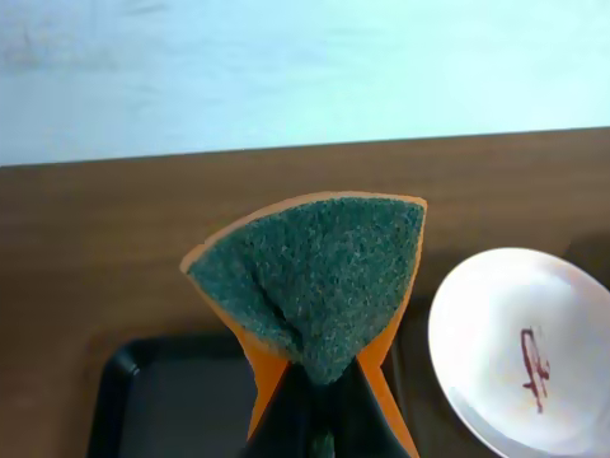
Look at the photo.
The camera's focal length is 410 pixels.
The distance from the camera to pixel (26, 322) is 37 cm.
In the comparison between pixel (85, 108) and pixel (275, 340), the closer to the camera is pixel (275, 340).
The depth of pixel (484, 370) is 34 cm.
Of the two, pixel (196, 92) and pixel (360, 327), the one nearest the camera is pixel (360, 327).
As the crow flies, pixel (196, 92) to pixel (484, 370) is 40 cm.
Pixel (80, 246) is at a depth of 42 cm.
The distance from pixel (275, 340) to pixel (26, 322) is 37 cm.
